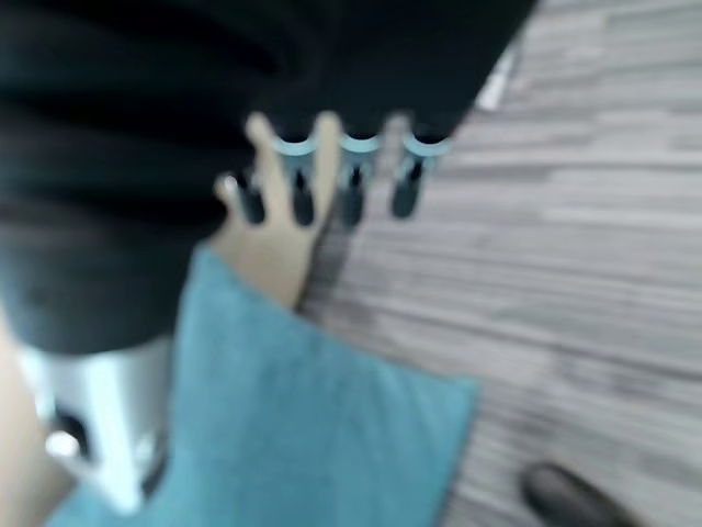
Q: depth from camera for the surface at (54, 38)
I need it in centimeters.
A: approx. 4.6 centimeters
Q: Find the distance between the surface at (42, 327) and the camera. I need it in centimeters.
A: approx. 11.3 centimeters
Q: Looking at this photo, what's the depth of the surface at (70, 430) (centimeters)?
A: approx. 14.5 centimeters
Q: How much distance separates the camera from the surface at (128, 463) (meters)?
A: approx. 0.160 meters
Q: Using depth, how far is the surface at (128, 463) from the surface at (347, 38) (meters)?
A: approx. 0.187 meters
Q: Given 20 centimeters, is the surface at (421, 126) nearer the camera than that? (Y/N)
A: Y
